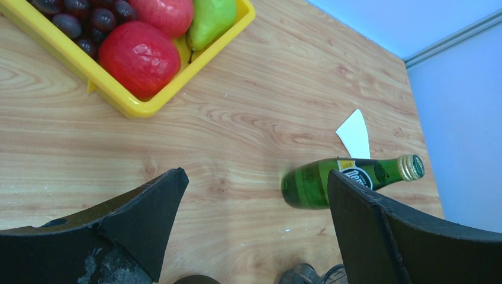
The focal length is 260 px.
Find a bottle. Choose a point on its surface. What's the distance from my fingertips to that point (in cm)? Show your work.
Where the fingertips would meet: at (253, 174), depth ≈ 14.9 cm
Bottle: at (375, 173), depth ≈ 28.8 cm
Forward = object depth - fingertip depth = 28.8 - 14.9 = 13.9 cm
Right of the fingertips ≈ 13.7 cm
Down from the fingertips ≈ 1.5 cm
Straight-line distance = √(forward² + right² + down²) = √(13.9² + 13.7² + 1.5²) = 19.6 cm
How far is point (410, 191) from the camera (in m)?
0.628
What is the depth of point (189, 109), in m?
0.338
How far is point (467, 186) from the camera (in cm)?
72.8
